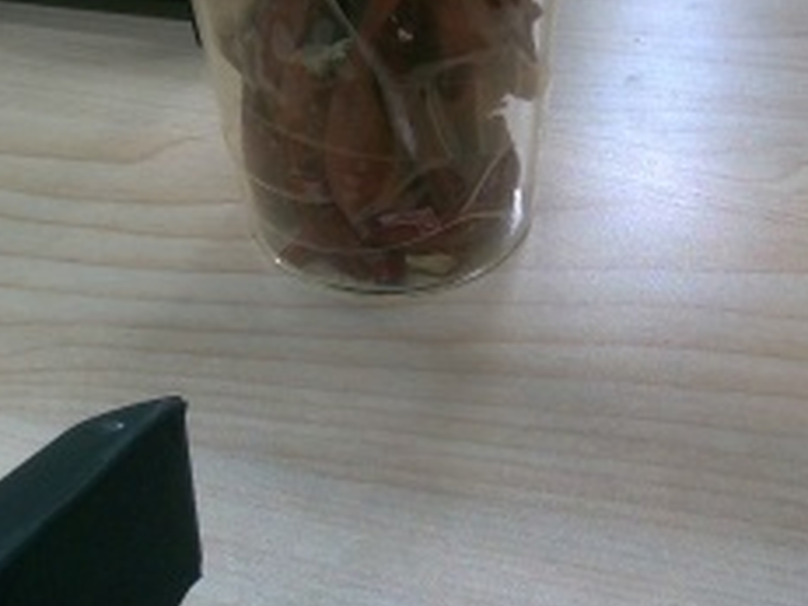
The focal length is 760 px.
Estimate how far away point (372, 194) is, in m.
0.138
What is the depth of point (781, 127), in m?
0.199
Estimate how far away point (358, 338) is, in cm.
14.9
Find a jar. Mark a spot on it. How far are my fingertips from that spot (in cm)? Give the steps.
Where the fingertips would meet: at (544, 418), depth ≈ 11.2 cm
Jar: at (376, 50), depth ≈ 11.8 cm
Forward = object depth - fingertip depth = 11.8 - 11.2 = 0.6 cm
Right of the fingertips ≈ -2.6 cm
Down from the fingertips ≈ -5.7 cm
Distance = sqrt(forward^2 + right^2 + down^2) = sqrt(0.6^2 + (-2.6)^2 + (-5.7)^2) = 6.3 cm
